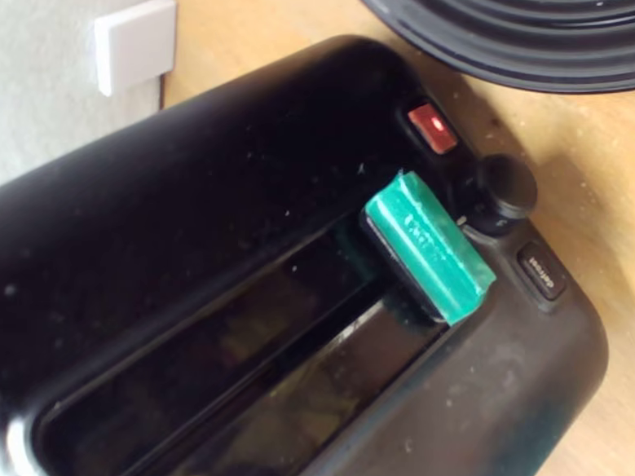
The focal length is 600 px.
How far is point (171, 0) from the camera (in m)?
0.464
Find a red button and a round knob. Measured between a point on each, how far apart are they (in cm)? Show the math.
Red button: at (433, 127), depth ~ 29.0 cm
Round knob: at (503, 189), depth ~ 27.5 cm
Gap in the image plane ~ 4.4 cm
Depth gap = 29.0 - 27.5 = 1.5 cm
Total distance = sqrt(gap in the image plane**2 + depth gap**2) = sqrt(4.4**2 + 1.5**2) = 4.6 cm
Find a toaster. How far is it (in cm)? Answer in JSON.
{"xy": [144, 222], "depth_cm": 20.5}
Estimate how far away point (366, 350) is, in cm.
22.9
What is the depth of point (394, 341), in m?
0.236
